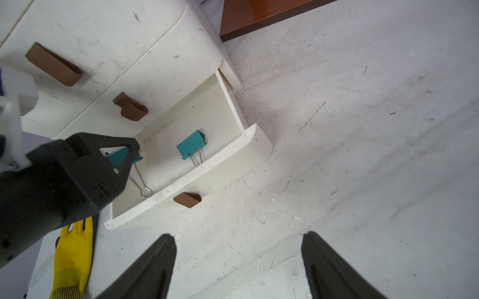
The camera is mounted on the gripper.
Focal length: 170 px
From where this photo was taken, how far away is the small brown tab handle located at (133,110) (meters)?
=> The small brown tab handle located at (133,110) appears at a camera distance of 0.234 meters.
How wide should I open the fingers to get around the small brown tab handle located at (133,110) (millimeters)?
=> The true width of the small brown tab handle located at (133,110) is 27 millimeters.
